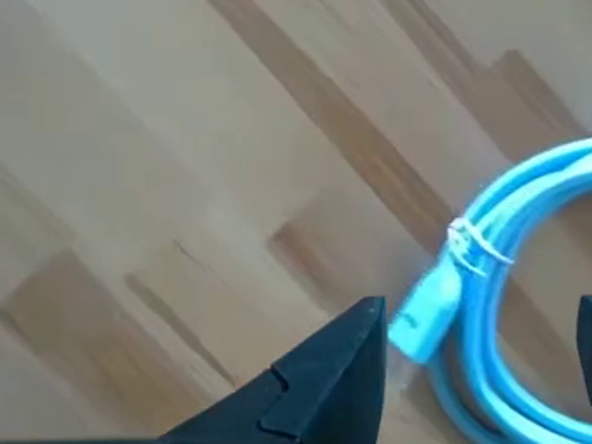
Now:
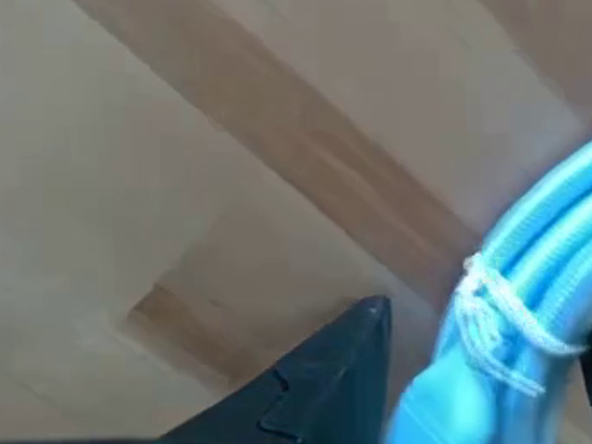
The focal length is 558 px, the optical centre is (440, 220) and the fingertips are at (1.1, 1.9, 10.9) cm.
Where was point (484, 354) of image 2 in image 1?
[461, 258]
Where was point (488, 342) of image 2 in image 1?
[463, 253]
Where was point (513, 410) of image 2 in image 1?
[472, 291]
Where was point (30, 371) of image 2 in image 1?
[215, 266]
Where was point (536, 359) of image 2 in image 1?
[487, 261]
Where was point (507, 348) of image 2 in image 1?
[472, 257]
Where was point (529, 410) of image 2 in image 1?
[481, 290]
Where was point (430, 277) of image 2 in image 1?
[430, 238]
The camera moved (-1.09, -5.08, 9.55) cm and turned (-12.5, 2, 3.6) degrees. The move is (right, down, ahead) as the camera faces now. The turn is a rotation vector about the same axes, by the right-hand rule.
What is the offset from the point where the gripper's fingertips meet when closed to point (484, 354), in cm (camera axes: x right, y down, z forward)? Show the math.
Match in image 1: (461, 258)
Lens distortion: small
Corrected for the turn = (461, 258) rotated by (12.5, -2, -3.6) degrees = (440, 135)
Shift in y = 135 - 354 = -219 px
Pixels from centre = 135 - 220 = -85 px
Depth = (focal length · move down - pixels from centre · move ahead) / shift = (558 · (-5.08) - (-85) · 9.55) / (-219) = (-2834.64 - (-811.75)) / (-219) = -2022.89 / (-219) = 9.2 cm
Right of the camera = (x - centre x) · depth / focal length = (484 - 440) · 9.2 / 558 = 0.7 cm
Down from the camera = (y - centre y) · depth / focal length = (354 - 220) · 9.2 / 558 = 2.2 cm
Offset = (right, down, depth) - fingertips = (0.7, 2.2, 9.2) - (1.1, 1.9, 10.9) = (-0.4, 0.3, -1.7) cm
If I closed now, would that point be between the fingertips? yes
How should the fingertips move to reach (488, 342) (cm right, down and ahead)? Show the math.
Match in image 1: (463, 253)
Lens distortion: small
Corrected for the turn = (463, 253) rotated by (12.5, -2, -3.6) degrees = (442, 130)
Shift in y = 130 - 342 = -212 px
Pixels from centre = 130 - 220 = -90 px
Depth = (focal length · move down - pixels from centre · move ahead) / shift = (558 · (-5.08) - (-90) · 9.55) / (-212) = (-2834.64 - (-859.5)) / (-212) = -1975.14 / (-212) = 9.3 cm
Right of the camera = (x - centre x) · depth / focal length = (488 - 440) · 9.3 / 558 = 0.8 cm
Down from the camera = (y - centre y) · depth / focal length = (342 - 220) · 9.3 / 558 = 2.0 cm
Offset = (right, down, depth) - fingertips = (0.8, 2.0, 9.3) - (1.1, 1.9, 10.9) = (-0.3, 0.1, -1.6) cm
If I closed now, would that point be between the fingertips? yes
